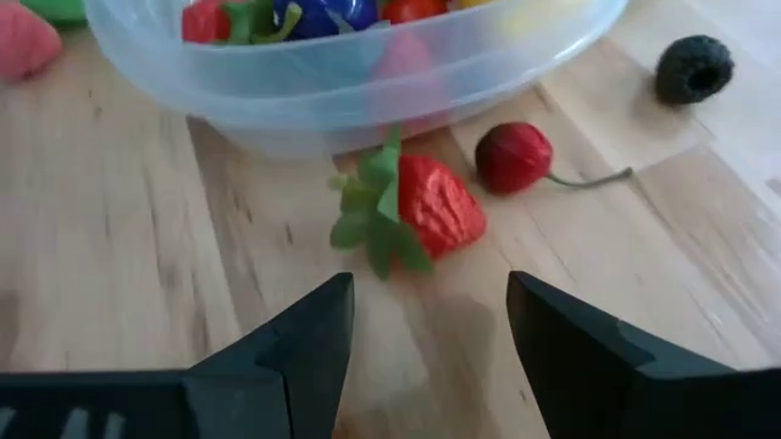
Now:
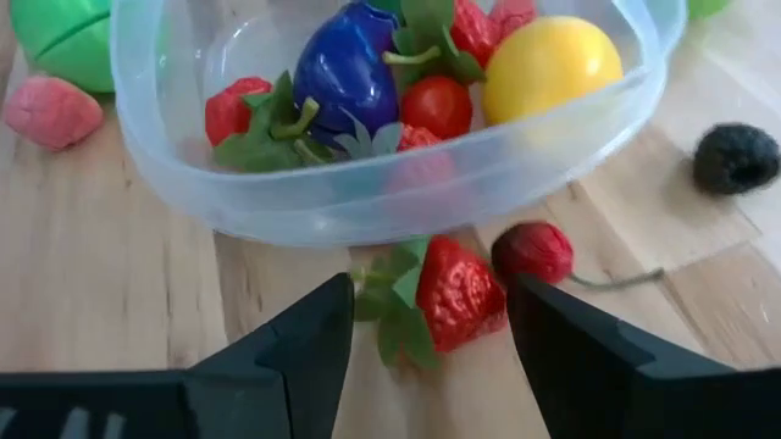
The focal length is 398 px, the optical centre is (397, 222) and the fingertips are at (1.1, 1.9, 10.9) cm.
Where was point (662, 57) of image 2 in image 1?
out of view
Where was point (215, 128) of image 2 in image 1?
[193, 35]
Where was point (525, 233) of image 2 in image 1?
[508, 131]
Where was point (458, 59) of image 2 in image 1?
out of view
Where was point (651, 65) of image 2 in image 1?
out of view
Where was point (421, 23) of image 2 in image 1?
out of view
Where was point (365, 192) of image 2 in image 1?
[349, 78]
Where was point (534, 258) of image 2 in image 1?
[518, 153]
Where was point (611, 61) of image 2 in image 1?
out of view
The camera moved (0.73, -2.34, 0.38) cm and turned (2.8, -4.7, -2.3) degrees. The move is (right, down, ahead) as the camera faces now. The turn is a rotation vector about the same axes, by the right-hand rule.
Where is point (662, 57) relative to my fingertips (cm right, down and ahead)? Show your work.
Same point in image 1: out of view, so can't triangulate
Depth by eye ~ 10.9 cm
Right of the camera = (x - centre x) * depth / focal length = (662 - 397) * 10.9 / 398 = 7.3 cm
Down from the camera = (y - centre y) * depth / focal length = (57 - 222) * 10.9 / 398 = -4.5 cm
From the fingertips = (right, down, depth) - fingertips = (7.3, -4.5, 10.9) - (1.1, 1.9, 10.9) = (6.2, -6.4, 0.0) cm
Between the fingers? no
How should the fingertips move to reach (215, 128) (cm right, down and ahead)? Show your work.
Same point in image 1: (193, 35)
Lens distortion: small
Corrected for the turn = (193, 35) rotated by (-2.8, 4.7, 2.3) degrees = (243, 58)
Parallax in y = 58 - 128 = -70 px
Pixels from centre = 58 - 222 = -164 px
Depth = (focal length * move down - pixels from centre * move ahead) / parallax = (398 * (-2.34) - (-164) * 0.38) / (-70) = (-931.32 - (-62.32)) / (-70) = -869 / (-70) = 12.4 cm
Right of the camera = (x - centre x) * depth / focal length = (215 - 397) * 12.4 / 398 = -5.7 cm
Down from the camera = (y - centre y) * depth / focal length = (128 - 222) * 12.4 / 398 = -2.9 cm
From the fingertips = (right, down, depth) - fingertips = (-5.7, -2.9, 12.4) - (1.1, 1.9, 10.9) = (-6.8, -4.8, 1.5) cm
Between the fingers? no
